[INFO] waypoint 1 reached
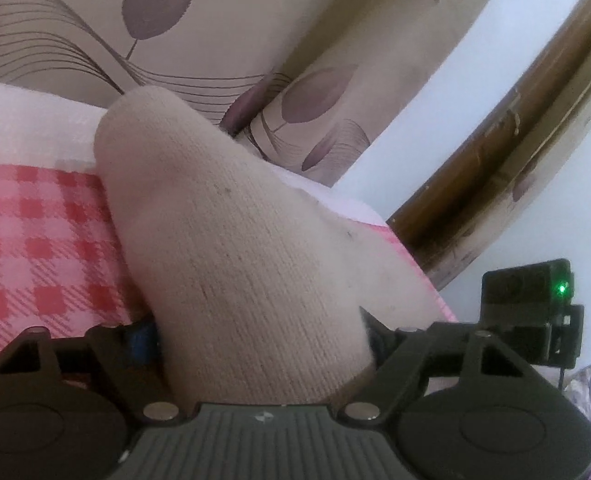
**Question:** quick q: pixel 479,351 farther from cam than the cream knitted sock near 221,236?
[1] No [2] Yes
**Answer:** 1

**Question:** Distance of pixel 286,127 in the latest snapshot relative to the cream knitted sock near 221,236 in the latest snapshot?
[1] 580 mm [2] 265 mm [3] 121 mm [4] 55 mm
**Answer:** 2

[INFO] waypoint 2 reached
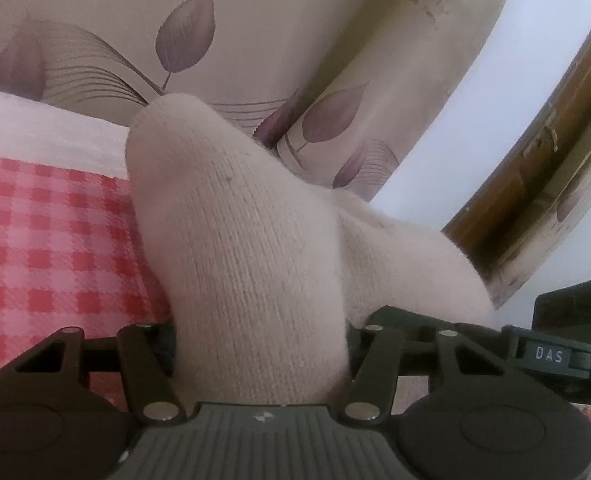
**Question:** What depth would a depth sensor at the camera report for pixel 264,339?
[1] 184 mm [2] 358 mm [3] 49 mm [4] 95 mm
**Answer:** 4

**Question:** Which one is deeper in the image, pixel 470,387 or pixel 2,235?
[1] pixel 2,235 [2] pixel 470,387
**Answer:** 1

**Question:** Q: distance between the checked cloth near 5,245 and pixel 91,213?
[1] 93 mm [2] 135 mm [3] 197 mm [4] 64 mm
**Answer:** 4

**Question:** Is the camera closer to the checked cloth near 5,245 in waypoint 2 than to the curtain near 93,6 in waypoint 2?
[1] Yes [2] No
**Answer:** 1

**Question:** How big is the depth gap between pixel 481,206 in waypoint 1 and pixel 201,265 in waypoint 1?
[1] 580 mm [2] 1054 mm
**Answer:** 2

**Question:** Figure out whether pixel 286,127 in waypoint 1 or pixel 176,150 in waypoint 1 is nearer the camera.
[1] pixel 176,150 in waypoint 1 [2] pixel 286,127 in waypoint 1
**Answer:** 1

